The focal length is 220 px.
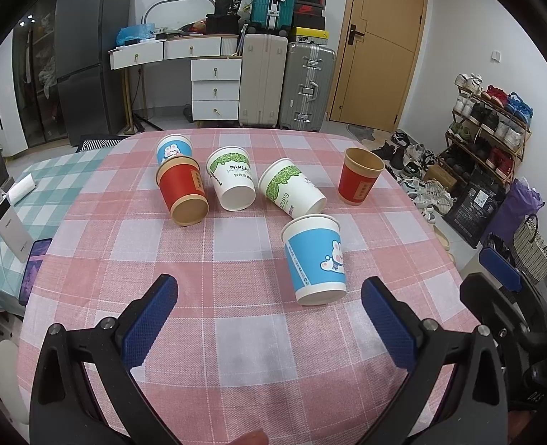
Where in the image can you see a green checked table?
(34, 188)

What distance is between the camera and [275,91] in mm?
1392

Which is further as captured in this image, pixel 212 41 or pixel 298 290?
pixel 212 41

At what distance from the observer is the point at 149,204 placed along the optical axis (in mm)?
319

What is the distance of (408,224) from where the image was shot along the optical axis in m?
0.36

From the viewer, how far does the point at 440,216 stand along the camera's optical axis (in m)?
1.22

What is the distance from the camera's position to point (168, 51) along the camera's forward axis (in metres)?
1.02

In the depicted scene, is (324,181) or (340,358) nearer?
(340,358)

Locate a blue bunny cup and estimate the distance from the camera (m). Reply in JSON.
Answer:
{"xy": [316, 262], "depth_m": 0.215}

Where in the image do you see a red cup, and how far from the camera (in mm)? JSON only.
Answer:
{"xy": [183, 192], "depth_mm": 269}

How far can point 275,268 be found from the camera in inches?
10.68

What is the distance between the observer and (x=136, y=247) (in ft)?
0.85

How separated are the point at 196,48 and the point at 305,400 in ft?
5.57

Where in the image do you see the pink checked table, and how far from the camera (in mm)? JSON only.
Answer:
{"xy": [239, 339], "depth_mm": 203}

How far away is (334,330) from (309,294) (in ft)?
0.21

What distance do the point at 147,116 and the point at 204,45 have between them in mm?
987

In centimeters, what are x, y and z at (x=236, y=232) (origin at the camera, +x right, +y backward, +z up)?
(-5.2, -30.4, -1.4)

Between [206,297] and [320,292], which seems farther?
[206,297]

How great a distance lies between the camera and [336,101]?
1981mm

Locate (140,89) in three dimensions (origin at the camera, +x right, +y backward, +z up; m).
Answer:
(-1.221, -1.476, 1.209)

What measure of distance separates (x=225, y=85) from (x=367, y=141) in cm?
139.2
